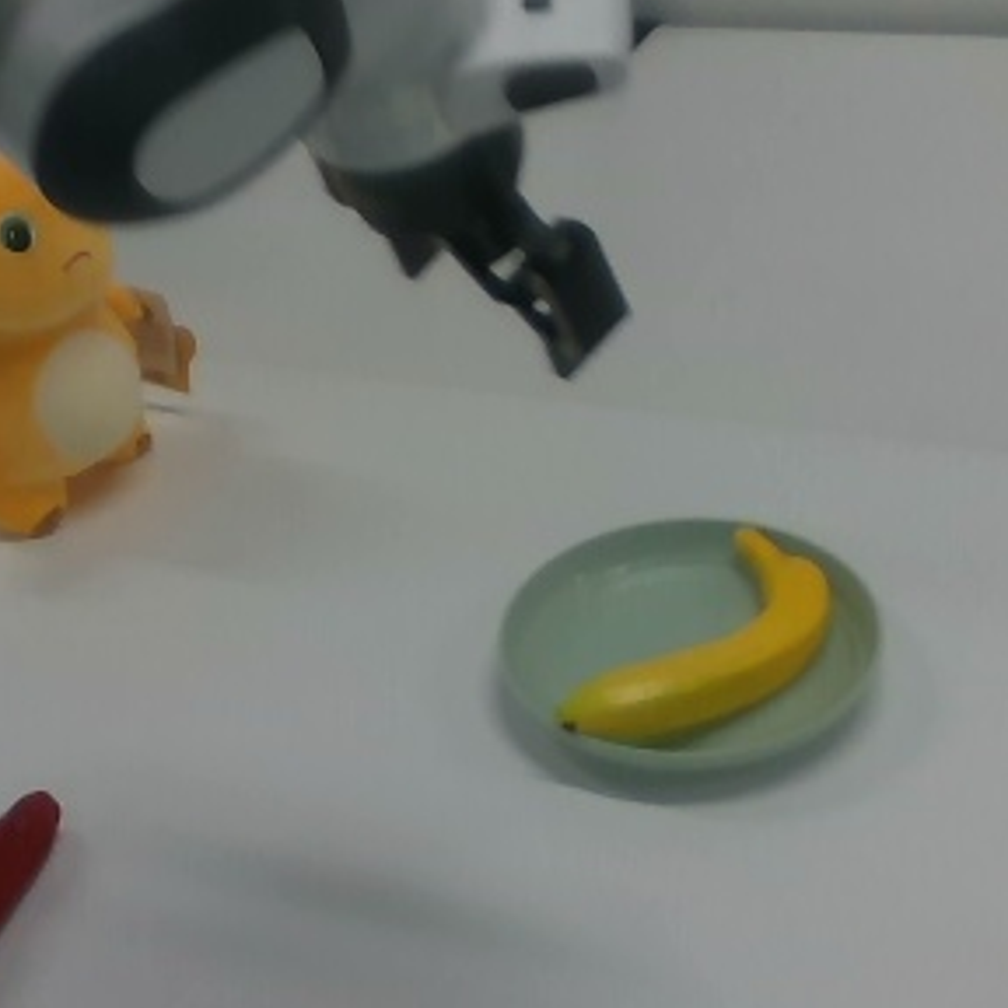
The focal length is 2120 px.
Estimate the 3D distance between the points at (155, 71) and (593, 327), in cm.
26.5
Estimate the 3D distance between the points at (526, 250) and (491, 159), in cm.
4.6
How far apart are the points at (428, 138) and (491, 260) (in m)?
0.10
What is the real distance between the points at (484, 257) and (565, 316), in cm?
4.2
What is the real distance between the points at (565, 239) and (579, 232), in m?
0.006
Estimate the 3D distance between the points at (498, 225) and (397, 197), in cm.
4.9
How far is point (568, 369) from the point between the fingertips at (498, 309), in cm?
5.0
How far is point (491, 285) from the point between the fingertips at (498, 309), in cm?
8.1
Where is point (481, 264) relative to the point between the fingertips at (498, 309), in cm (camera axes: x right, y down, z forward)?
-1.5, -1.2, -8.3
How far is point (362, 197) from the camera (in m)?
0.80
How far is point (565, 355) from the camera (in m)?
0.88
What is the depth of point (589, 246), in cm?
81.2
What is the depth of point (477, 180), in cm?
79.3
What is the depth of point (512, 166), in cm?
80.6
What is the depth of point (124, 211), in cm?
67.8
